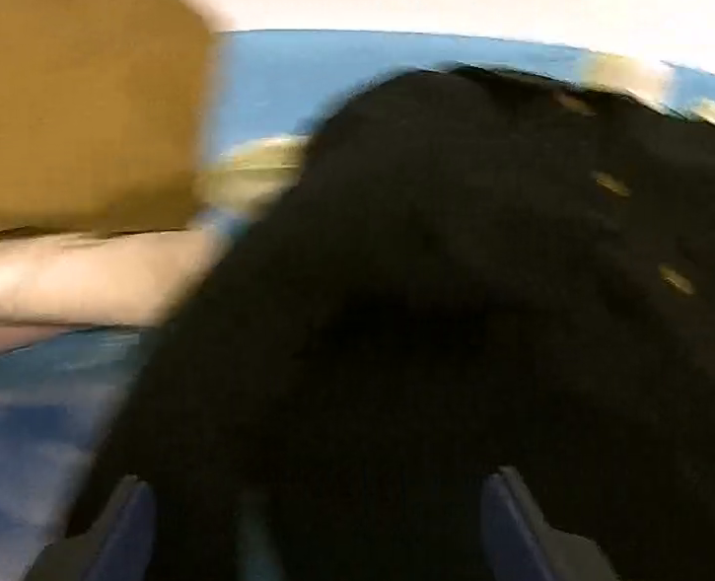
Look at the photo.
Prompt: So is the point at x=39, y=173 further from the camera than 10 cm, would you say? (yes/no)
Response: Yes

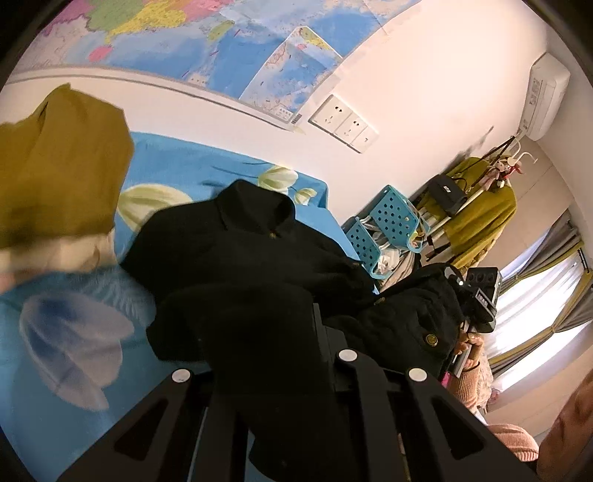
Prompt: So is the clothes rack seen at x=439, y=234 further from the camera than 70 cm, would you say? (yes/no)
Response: Yes

